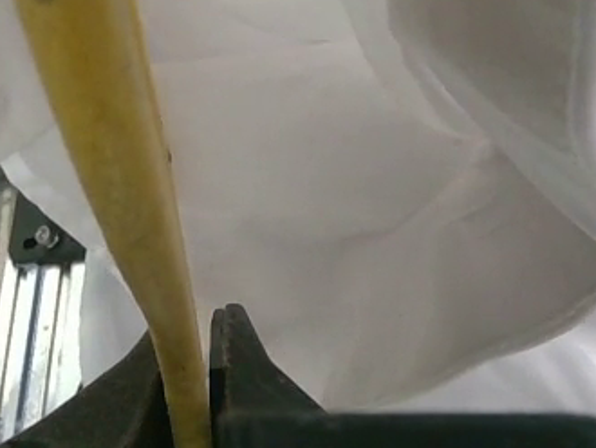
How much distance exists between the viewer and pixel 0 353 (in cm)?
37.2

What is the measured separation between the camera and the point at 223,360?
105mm

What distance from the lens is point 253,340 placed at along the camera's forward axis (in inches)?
4.57

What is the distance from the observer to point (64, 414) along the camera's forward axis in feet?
0.274

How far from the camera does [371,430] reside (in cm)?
3.5

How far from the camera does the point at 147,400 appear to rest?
0.089 meters

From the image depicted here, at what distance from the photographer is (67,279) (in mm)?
369

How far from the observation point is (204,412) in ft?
0.291
